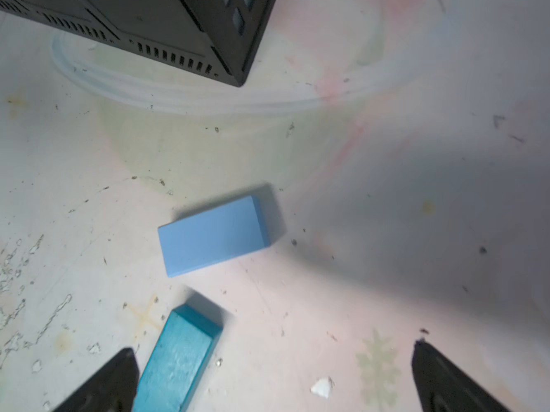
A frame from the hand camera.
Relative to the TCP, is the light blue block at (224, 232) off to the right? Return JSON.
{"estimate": false}

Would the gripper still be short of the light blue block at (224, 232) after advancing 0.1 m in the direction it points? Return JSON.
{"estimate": false}

